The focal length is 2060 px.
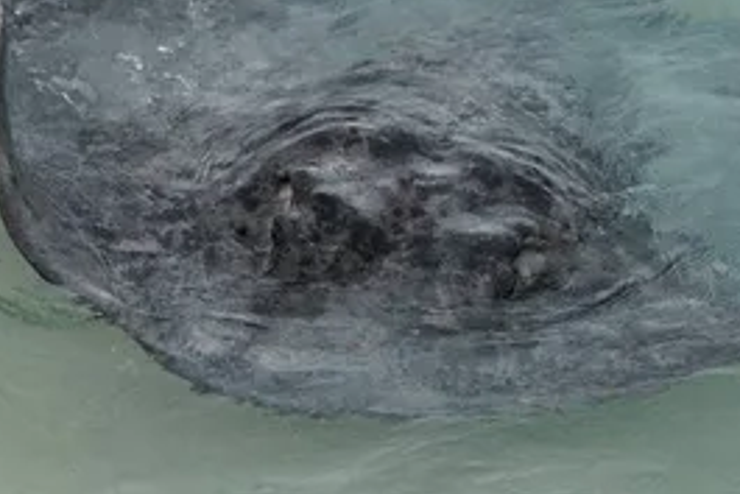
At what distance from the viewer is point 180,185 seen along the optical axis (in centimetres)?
451

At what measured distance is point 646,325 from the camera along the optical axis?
4076 millimetres

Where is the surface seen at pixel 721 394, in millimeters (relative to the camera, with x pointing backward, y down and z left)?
(-4569, 326, -776)

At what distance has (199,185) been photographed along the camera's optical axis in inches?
177

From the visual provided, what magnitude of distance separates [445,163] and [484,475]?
66cm

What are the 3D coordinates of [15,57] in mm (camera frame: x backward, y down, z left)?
(-4953, -458, 856)

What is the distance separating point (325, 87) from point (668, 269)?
40.4 inches

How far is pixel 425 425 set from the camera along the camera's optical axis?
14.4 feet

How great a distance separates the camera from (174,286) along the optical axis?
13.4 feet

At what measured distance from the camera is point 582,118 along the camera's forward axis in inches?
196

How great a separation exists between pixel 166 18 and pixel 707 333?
1928mm

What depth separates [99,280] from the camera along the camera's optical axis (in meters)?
4.08

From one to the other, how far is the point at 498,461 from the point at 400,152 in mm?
684

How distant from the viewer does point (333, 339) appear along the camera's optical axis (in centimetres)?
392

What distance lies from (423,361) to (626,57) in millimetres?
1760

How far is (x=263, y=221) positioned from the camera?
423 cm

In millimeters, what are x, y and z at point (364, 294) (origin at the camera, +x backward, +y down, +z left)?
(-4050, 93, 11)

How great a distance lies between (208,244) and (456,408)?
736 mm
